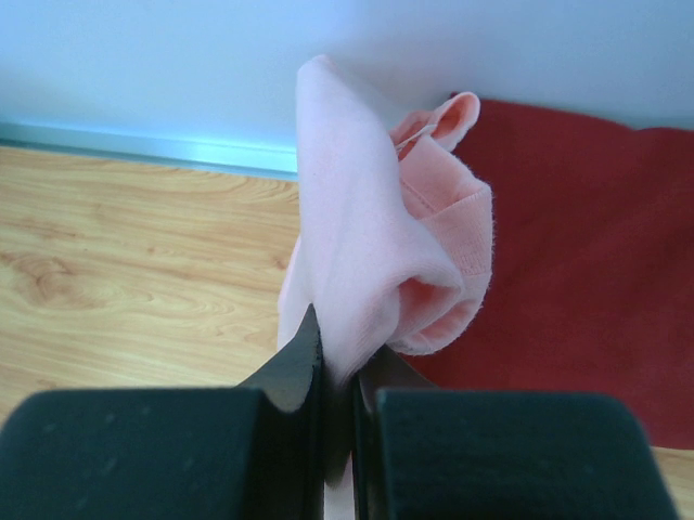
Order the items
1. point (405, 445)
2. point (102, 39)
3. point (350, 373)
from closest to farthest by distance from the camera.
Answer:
point (405, 445)
point (350, 373)
point (102, 39)

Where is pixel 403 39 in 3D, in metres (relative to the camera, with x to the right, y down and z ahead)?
(0.036, -0.126, 0.241)

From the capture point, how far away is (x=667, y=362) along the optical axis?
29.3 centimetres

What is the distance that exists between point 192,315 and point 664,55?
0.426 metres

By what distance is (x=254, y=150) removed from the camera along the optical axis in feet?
1.456

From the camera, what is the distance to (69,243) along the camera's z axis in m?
0.478

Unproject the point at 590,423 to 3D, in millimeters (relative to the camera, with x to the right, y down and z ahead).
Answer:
(19, 13, 32)

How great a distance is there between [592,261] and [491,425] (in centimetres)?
30.4

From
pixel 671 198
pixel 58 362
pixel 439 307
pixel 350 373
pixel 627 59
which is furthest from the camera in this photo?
pixel 58 362

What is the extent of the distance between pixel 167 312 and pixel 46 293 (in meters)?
0.156

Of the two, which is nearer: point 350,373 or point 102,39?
point 350,373

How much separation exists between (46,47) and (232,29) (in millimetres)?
178

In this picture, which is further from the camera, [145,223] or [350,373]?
[145,223]

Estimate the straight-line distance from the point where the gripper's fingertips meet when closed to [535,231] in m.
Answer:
0.202

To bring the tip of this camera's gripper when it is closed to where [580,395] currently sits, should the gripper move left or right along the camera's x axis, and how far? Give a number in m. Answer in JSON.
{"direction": "right", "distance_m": 0.021}

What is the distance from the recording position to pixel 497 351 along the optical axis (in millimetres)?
305

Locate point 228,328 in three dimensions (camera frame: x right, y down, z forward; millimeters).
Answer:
(-116, 72, 429)

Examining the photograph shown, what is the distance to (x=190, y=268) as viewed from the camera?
448 mm

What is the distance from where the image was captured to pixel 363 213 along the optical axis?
0.361 feet

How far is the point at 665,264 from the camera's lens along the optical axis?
0.919 ft

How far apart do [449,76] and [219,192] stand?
0.281m

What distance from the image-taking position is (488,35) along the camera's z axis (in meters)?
0.224

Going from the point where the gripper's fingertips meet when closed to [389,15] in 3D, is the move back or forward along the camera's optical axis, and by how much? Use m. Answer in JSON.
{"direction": "forward", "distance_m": 0.075}

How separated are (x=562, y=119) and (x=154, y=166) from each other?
16.26 inches

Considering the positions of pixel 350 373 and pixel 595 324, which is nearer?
pixel 350 373

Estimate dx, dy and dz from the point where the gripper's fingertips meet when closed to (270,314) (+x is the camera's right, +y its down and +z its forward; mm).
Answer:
(-71, 37, 275)

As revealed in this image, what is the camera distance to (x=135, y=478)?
3.0 centimetres
